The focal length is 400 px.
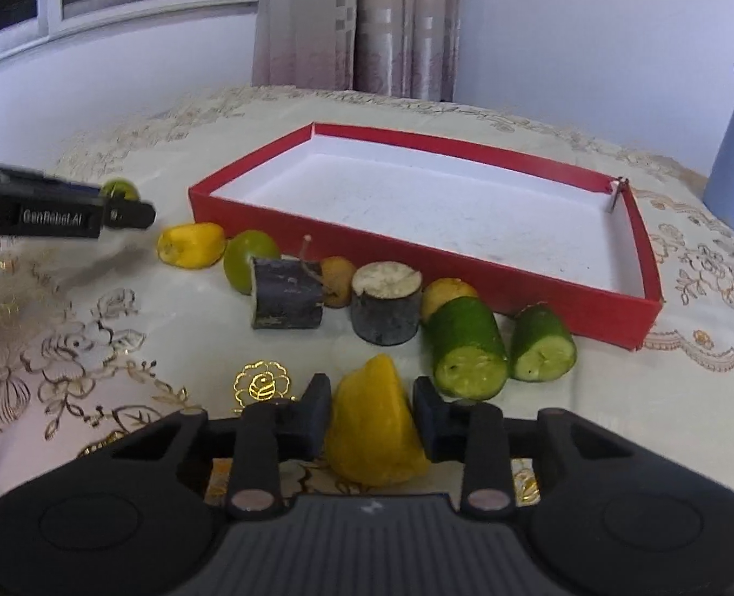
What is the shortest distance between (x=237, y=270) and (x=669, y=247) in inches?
14.09

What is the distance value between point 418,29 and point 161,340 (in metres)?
1.16

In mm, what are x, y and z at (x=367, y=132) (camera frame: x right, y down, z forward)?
(0, -166, 381)

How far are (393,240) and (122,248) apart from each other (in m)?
0.21

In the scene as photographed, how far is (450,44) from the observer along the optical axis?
1.12 m

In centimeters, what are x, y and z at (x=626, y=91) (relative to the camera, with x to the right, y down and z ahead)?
(72.9, -57.7, 84.9)

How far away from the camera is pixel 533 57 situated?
1015 mm

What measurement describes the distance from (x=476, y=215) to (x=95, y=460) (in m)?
0.30

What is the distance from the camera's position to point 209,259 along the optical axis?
0.799 feet

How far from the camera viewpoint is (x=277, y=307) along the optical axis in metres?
0.19

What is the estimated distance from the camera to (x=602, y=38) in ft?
2.69

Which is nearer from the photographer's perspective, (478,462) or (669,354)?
(478,462)

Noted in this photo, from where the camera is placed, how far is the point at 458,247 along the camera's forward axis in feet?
0.89

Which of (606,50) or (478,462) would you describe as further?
(606,50)

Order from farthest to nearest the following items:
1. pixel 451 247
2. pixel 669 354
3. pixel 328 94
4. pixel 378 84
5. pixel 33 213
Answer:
pixel 378 84 → pixel 328 94 → pixel 451 247 → pixel 669 354 → pixel 33 213

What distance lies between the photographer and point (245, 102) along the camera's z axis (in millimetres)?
612

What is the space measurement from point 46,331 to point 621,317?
0.33 meters

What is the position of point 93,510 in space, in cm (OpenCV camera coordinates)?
(-4.3, 3.4, 4.6)

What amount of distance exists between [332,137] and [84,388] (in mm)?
333

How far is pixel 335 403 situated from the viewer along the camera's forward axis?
129 millimetres

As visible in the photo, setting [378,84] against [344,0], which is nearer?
[344,0]

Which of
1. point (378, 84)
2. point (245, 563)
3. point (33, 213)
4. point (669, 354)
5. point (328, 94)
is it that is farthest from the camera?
point (378, 84)

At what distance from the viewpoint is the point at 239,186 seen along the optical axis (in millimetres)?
317
